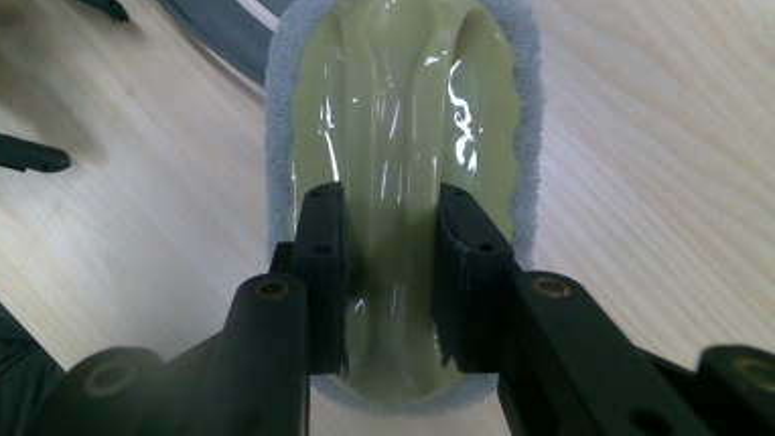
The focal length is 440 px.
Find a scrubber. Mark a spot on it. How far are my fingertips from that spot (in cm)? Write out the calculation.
Where the fingertips would meet: pixel (379, 218), depth ≈ 11.2 cm
Scrubber: pixel (406, 90), depth ≈ 9.6 cm
Forward = object depth − fingertip depth = 9.6 − 11.2 = -1.6 cm
Right of the fingertips ≈ 0.5 cm
Down from the fingertips ≈ -2.9 cm
Straight-line distance = √(forward² + right² + down²) = √((-1.6)² + 0.5² + (-2.9)²) = 3.3 cm
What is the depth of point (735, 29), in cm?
22.9
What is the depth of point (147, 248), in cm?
26.3
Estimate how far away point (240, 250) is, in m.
0.259
